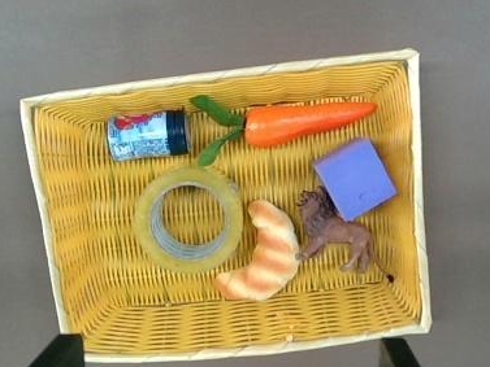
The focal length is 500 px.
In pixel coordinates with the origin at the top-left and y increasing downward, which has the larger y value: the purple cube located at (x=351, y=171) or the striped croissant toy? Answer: The striped croissant toy.
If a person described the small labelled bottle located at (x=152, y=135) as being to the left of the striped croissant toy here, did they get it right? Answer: Yes.
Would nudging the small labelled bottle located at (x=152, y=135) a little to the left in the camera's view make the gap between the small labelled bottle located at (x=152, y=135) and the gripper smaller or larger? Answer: Larger.
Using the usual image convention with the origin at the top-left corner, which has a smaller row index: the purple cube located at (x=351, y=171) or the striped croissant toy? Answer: The purple cube.
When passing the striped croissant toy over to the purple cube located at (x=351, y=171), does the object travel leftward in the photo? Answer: No.
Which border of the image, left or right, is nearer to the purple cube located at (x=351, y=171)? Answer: Right.
